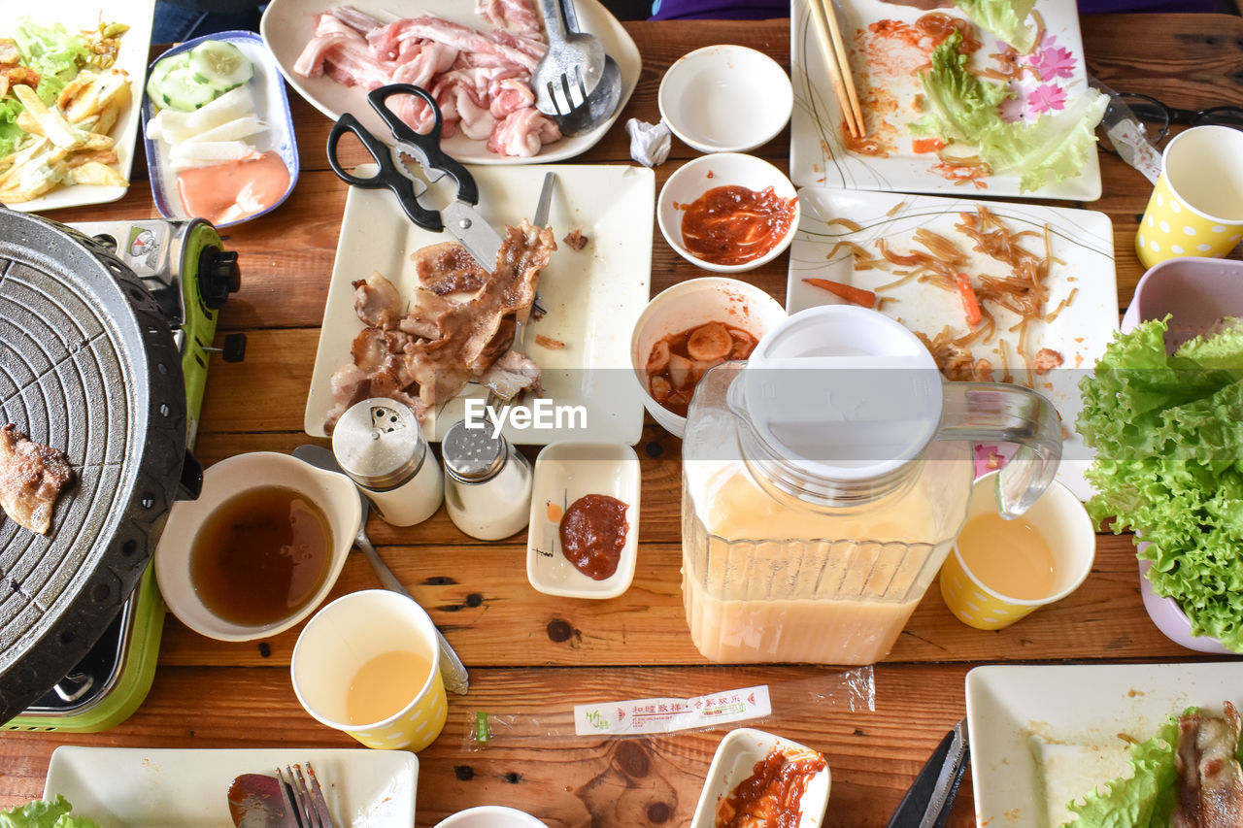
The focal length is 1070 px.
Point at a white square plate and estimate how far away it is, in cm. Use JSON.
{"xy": [564, 290], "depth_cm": 69.8}
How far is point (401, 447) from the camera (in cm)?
58.0
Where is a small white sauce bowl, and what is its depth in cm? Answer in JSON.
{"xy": [227, 488], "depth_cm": 61.1}
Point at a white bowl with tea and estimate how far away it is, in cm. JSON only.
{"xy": [255, 546], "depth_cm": 60.7}
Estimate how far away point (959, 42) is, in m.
0.756
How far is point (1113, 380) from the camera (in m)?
0.544
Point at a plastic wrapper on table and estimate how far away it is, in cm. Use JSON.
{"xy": [675, 712], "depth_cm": 57.5}
